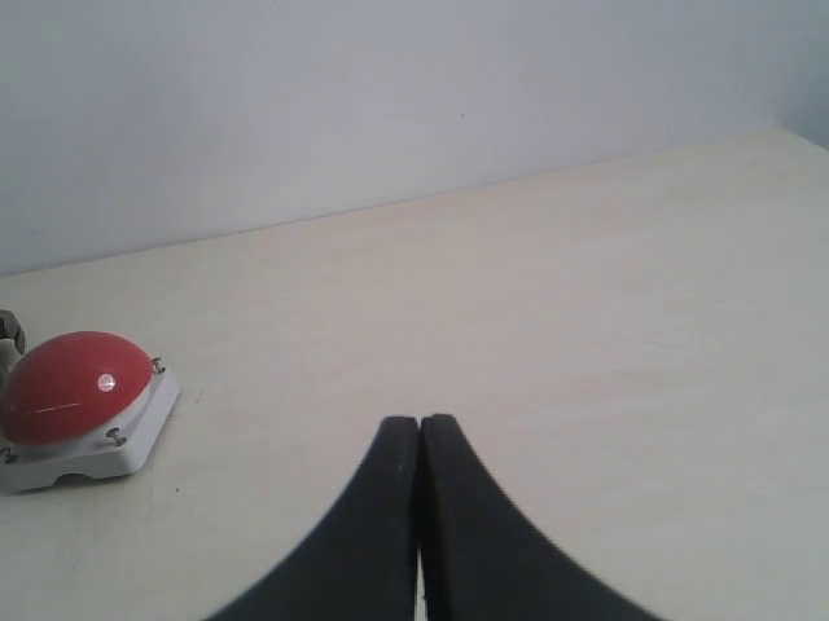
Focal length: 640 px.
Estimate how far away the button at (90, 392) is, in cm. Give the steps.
Real size ≈ 8.9 cm
Edge pixels: (90, 331), (90, 478)
Size in pixels = 478 − 331 = 147 px
Depth = focal length × real size ÷ size in pixels = 640 × 8.9 ÷ 147 = 38.7 cm
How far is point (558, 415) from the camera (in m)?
0.37
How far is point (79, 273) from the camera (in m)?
0.67
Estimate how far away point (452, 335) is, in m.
0.46
